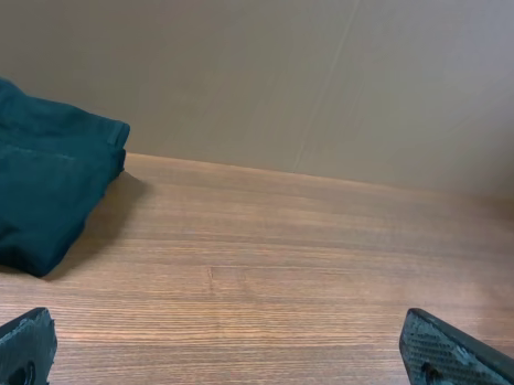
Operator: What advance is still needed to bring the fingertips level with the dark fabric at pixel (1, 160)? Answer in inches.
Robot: 10.4
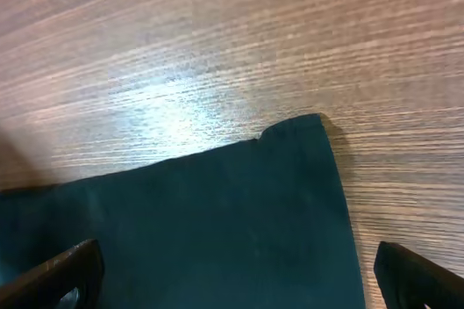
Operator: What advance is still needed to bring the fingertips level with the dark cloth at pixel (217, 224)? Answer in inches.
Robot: 3.1
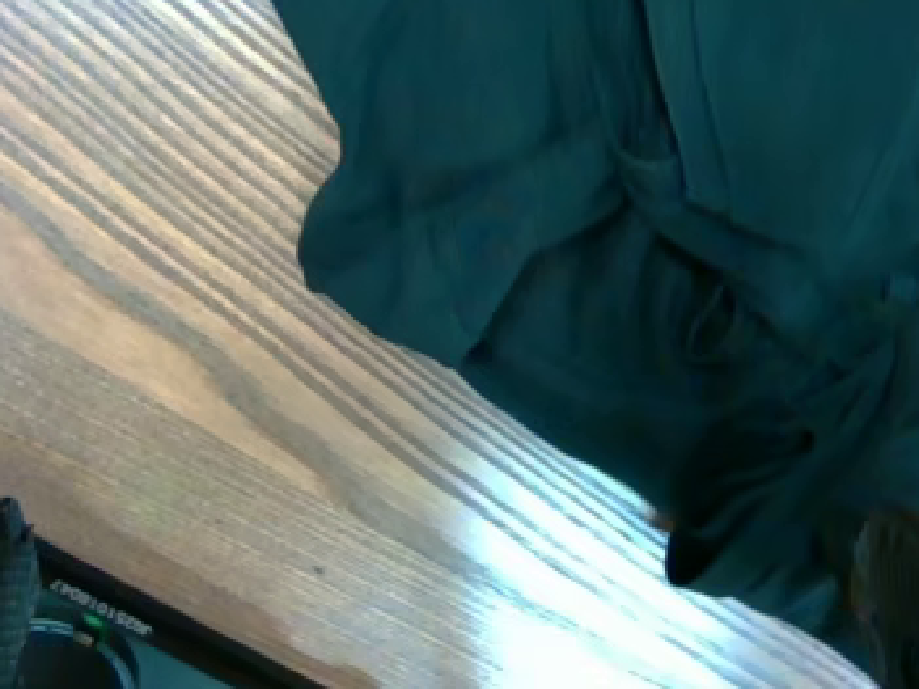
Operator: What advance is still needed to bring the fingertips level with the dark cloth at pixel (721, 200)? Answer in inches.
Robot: 7.6
